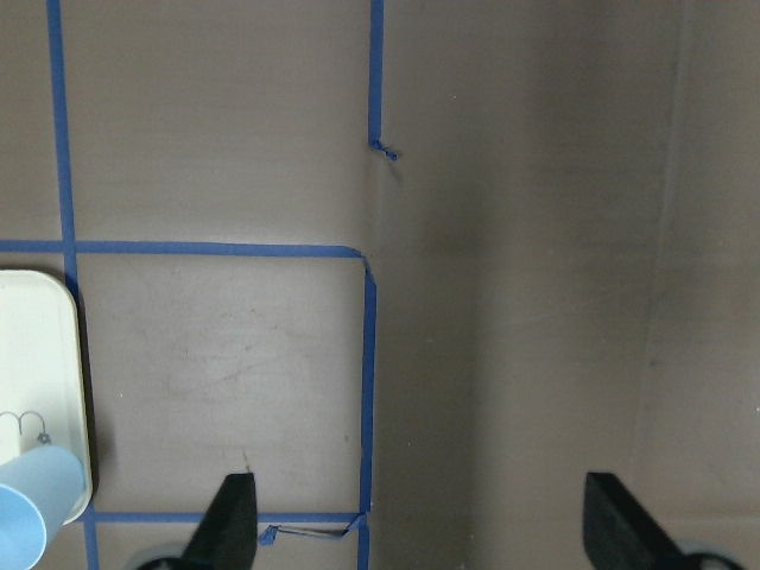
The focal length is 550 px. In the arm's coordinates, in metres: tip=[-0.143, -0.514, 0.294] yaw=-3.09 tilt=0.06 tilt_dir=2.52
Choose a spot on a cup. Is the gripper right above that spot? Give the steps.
Cup: at (40, 481)
Where the gripper would land: (384, 303)
Error right in the picture ≈ -0.261 m
Error up in the picture ≈ -0.118 m
Picture right, in the arm's axes = (cos(yaw), sin(yaw)) = (cos(-3.09), sin(-3.09)) = (-0.999, -0.052)
Picture up, in the arm's axes = (-sin(yaw), cos(yaw)) = (0.052, -0.999)
Move = error right × picture right + error up × picture up = -0.261 × (-0.999, -0.052) + (-0.118) × (0.052, -0.999) = (0.255, 0.131) m
Target = tip + move = (-0.143, -0.514) + (0.255, 0.131) = (0.112, -0.383) m
Length of the move = √(0.255² + 0.131²) = 0.287 m
Lined up (within 0.02 m)? 0.287 ≥ 0.02, so no
